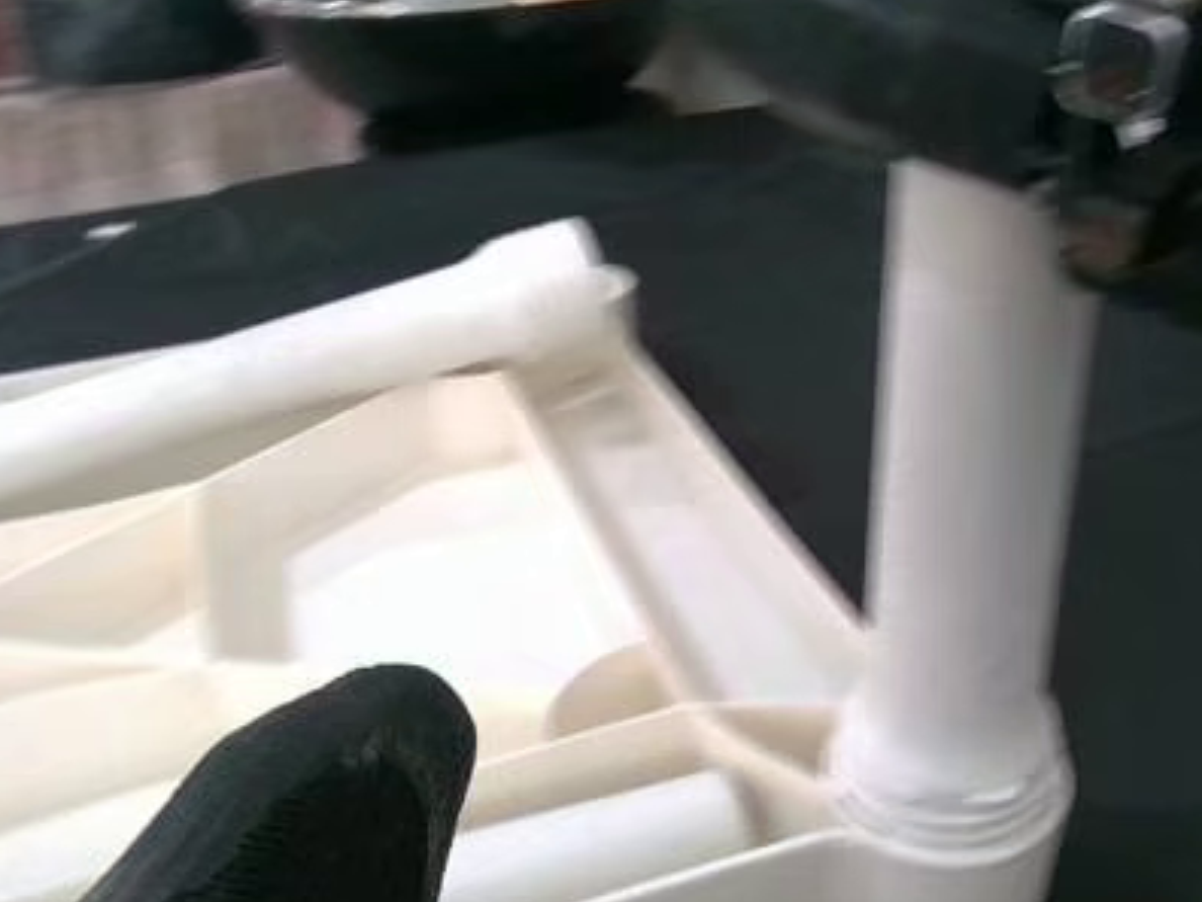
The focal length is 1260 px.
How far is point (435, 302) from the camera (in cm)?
45.0
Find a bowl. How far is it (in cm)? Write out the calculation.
Position in the image: (326, 22)
Endpoints: (256, 22), (639, 67)
Span in pixels = √((639 − 256)² + (67 − 22)²) = 386 px
Real span ≈ 26.4 cm
Distance from the camera = focal length × real span / span in pixels = 1260 × 26.4 / 386 = 86.2 cm
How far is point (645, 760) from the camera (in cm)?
29.7
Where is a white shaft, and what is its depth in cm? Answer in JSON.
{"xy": [945, 745], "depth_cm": 25.8}
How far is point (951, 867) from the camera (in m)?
0.27
